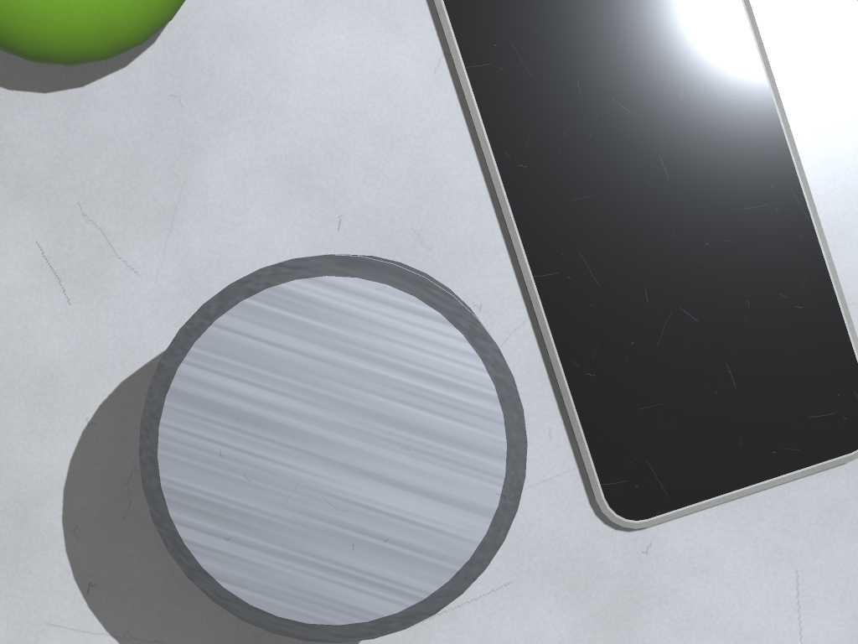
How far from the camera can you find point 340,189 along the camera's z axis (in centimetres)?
58.1

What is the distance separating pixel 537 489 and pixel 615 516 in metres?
0.020

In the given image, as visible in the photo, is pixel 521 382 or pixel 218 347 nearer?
pixel 218 347

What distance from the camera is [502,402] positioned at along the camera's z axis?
1.552 ft

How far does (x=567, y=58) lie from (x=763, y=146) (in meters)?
0.049

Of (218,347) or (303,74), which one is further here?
(303,74)

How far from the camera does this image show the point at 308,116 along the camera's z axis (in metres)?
0.581

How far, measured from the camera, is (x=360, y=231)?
1.908 ft

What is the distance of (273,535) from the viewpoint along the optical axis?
47.3 centimetres

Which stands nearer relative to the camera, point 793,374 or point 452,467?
point 452,467

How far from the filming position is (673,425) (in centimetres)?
57.5

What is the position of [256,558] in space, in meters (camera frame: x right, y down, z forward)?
(-0.033, 0.045, 0.473)

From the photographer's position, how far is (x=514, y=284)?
0.582 metres

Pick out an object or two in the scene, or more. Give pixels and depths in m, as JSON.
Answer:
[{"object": "can", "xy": [333, 448], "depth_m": 0.473}]

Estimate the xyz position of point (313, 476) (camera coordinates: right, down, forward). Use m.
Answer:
(-0.022, 0.029, 0.473)

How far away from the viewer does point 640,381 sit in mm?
574

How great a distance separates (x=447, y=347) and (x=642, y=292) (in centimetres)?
11.2

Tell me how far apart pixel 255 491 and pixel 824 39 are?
0.626 feet
